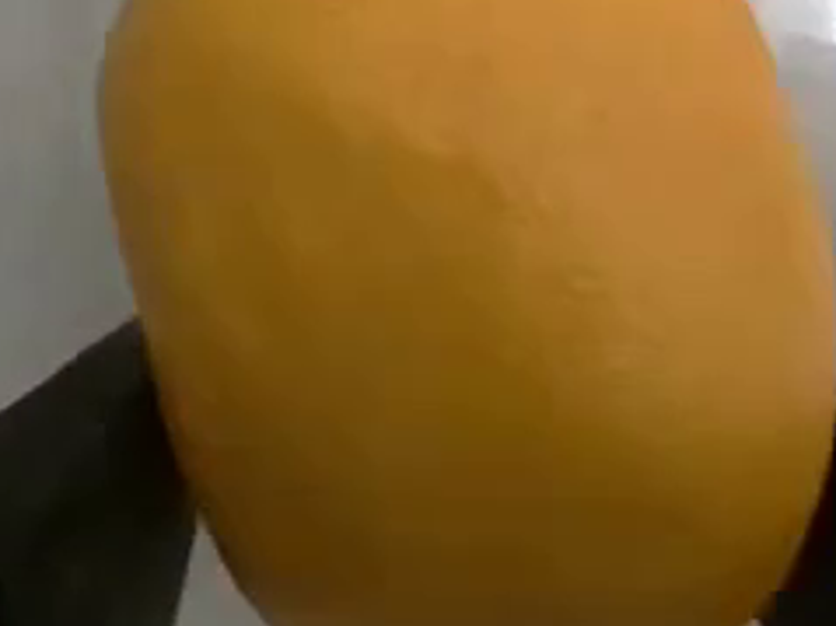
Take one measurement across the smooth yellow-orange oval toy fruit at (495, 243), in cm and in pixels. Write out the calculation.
Physical span ≈ 4.7 cm
Endpoints: (143, 339), (801, 160)
Span in pixels = √((801 − 143)² + (339 − 160)²) = 682 px
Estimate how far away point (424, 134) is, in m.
0.070
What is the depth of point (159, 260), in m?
0.079
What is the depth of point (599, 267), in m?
0.069
